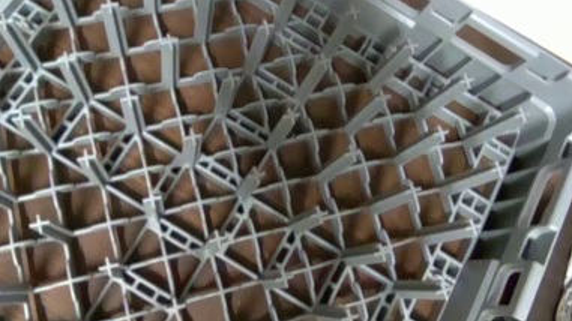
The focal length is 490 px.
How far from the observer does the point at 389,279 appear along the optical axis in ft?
1.428

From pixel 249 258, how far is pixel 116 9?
0.816 ft

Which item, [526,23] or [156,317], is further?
[526,23]

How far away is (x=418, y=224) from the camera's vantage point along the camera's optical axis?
0.458 meters

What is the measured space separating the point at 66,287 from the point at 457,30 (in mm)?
400

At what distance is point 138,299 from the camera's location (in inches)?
15.41

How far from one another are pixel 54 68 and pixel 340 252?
0.302 metres

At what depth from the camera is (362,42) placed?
0.498m

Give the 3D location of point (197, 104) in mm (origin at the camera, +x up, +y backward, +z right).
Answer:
(52, -445, -82)

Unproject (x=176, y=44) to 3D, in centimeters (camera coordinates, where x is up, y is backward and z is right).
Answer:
(10.5, -43.5, -9.9)

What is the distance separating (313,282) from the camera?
0.420m

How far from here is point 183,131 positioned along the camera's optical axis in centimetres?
42.8

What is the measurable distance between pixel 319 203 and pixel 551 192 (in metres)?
0.193

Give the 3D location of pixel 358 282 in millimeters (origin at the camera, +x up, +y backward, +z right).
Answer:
(-107, -431, 62)

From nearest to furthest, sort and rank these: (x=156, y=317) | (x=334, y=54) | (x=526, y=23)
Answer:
(x=156, y=317) → (x=334, y=54) → (x=526, y=23)

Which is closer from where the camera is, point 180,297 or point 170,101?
point 180,297

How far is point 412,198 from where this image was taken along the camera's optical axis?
0.453 m

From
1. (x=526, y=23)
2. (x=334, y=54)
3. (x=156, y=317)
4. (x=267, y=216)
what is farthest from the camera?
(x=526, y=23)

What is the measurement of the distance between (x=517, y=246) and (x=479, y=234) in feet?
0.186

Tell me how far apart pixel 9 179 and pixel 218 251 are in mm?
187

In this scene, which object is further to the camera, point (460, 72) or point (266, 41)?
point (460, 72)

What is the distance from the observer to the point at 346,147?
0.463 meters

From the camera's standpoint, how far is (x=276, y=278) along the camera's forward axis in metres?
0.410
